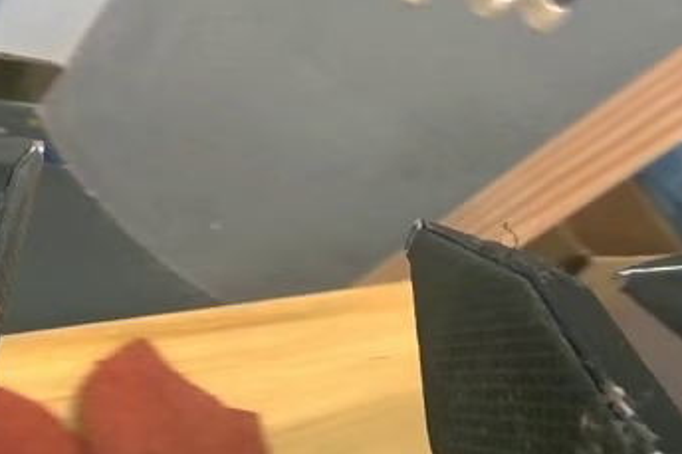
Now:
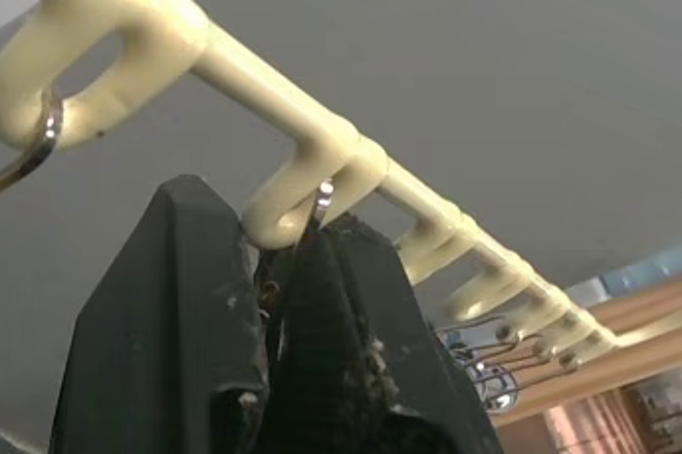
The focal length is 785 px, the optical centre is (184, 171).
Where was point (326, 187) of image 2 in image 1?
moved
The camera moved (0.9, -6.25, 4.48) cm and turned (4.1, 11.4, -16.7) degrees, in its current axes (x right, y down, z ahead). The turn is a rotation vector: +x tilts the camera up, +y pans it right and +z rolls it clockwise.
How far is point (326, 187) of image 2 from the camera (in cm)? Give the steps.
Match in image 1: it moved, so can't triangulate
Depth by eye: about 9.2 cm
